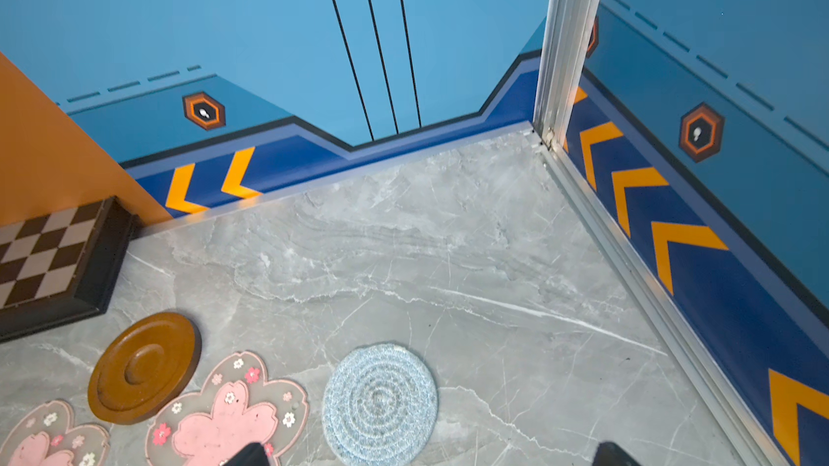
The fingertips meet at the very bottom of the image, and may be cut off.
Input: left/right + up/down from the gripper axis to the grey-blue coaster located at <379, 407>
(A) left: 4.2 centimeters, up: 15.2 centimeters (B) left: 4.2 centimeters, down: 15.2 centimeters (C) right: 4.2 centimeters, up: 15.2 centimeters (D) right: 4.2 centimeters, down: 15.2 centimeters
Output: (B) left: 4.2 centimeters, down: 15.2 centimeters
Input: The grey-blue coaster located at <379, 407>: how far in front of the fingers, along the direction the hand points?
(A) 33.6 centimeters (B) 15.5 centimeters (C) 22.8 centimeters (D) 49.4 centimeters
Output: (B) 15.5 centimeters
